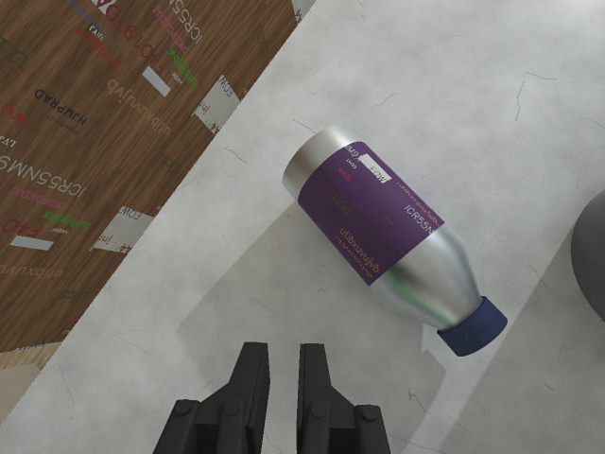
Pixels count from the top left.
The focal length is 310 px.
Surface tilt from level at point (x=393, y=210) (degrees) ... 13
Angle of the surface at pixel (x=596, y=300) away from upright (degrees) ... 7
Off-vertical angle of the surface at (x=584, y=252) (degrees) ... 6
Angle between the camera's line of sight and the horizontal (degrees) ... 74
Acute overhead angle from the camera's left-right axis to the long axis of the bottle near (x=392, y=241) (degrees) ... 51
